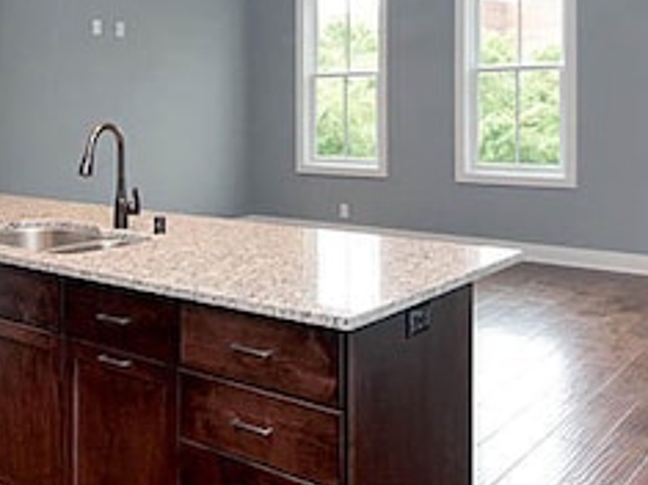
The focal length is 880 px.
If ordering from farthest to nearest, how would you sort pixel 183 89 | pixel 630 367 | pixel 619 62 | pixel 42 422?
pixel 183 89 > pixel 619 62 > pixel 630 367 > pixel 42 422

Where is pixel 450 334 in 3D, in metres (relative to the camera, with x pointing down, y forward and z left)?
(0.22, 2.30, -0.31)

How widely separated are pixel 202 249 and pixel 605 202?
4.75 m

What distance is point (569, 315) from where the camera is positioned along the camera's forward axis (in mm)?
5398

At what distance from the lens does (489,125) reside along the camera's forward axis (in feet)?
23.6

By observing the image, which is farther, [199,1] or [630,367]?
[199,1]

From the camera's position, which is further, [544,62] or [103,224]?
[544,62]

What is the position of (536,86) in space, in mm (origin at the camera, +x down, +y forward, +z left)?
(-1227, 6921, -1620)

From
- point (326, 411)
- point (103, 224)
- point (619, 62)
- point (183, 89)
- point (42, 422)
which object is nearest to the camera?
point (326, 411)

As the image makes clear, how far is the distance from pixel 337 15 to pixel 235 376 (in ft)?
20.9

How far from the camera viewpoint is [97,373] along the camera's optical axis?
232cm

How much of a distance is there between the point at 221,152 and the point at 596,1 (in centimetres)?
355

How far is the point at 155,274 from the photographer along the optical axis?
222 centimetres

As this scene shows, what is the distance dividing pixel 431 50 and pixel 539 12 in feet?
3.03

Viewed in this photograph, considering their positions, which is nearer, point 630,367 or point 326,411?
point 326,411

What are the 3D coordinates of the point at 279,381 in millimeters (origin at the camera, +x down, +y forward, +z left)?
(295, 1972, 103)

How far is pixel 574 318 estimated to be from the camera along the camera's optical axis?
5333mm

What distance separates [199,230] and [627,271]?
14.7 feet

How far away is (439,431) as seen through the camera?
7.42ft

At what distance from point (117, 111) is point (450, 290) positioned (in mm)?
5434

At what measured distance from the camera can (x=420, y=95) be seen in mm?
7432

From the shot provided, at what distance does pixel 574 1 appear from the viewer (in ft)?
21.6

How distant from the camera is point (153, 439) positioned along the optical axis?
7.27ft
